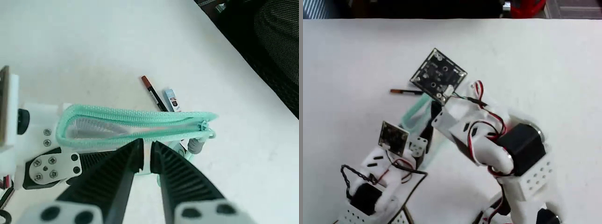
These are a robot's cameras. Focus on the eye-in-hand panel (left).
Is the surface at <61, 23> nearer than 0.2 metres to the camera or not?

Nope.

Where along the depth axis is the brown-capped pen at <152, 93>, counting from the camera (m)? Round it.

Maybe 0.39 metres.

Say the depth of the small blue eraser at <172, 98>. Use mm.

Somewhere near 389 millimetres.

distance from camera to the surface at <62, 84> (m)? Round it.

Somewhere near 0.36 metres.

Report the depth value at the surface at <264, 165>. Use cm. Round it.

About 40 centimetres from the camera.

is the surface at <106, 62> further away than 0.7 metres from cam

Nope.

